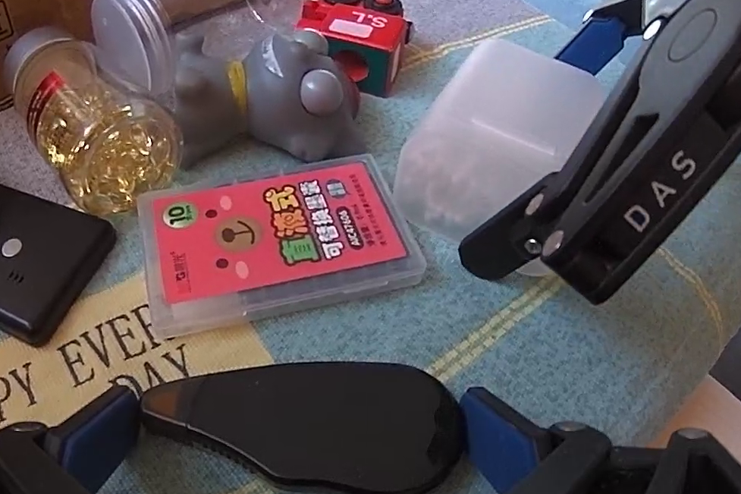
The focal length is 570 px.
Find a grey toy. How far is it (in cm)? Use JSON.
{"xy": [287, 95], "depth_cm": 19.4}
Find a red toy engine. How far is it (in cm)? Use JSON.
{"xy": [366, 33], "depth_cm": 23.3}
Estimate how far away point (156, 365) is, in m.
0.166
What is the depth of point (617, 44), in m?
0.194
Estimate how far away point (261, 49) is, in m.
0.201
